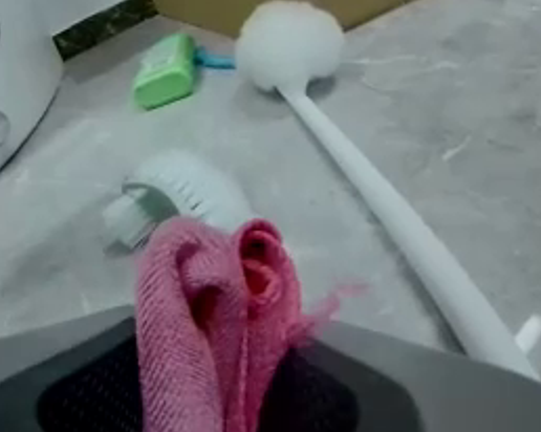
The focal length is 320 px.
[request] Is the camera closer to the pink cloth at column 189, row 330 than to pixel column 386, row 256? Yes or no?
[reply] Yes
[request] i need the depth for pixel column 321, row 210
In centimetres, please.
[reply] Maybe 20.9 centimetres.
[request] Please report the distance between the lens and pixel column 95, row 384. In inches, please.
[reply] 2.7 inches.
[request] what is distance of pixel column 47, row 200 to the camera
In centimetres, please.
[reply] 29.5 centimetres from the camera.
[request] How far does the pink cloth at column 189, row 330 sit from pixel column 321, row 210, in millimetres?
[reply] It's about 145 millimetres.
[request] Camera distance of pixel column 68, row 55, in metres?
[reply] It's roughly 0.805 metres from the lens.
